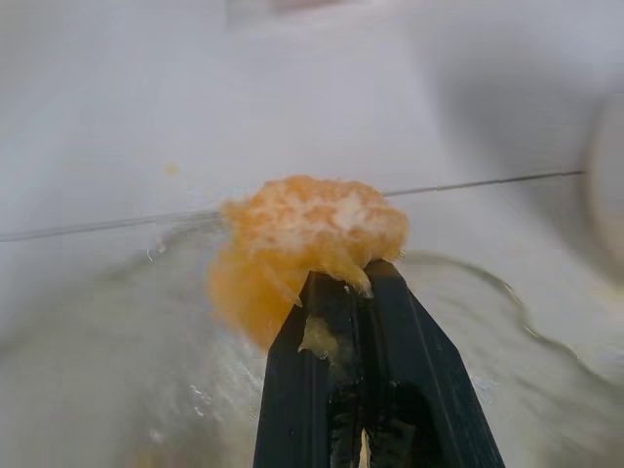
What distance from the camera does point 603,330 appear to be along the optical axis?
17.5 centimetres

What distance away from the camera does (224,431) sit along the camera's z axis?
0.148 meters

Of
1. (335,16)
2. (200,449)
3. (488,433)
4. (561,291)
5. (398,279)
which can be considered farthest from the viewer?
(335,16)

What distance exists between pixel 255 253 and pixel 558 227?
0.616 feet

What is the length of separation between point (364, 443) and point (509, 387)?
11.8cm

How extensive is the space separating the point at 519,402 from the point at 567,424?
19 mm

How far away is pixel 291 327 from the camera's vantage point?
2.72 inches

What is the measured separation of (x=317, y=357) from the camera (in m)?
0.063

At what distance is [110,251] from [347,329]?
0.163 metres

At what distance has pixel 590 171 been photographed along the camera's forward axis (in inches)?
8.67

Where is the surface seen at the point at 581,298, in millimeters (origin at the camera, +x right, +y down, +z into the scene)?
(132, 32, 185)

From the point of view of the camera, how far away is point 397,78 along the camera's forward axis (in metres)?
0.264

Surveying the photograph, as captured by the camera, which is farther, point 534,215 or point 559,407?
point 534,215

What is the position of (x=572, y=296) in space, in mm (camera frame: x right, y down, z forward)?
(128, 31, 185)

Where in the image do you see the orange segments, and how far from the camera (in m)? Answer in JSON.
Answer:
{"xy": [307, 235], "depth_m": 0.085}

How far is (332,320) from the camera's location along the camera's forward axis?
0.069 meters

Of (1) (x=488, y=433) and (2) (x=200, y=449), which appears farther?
(2) (x=200, y=449)

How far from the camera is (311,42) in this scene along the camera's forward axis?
28.0 centimetres
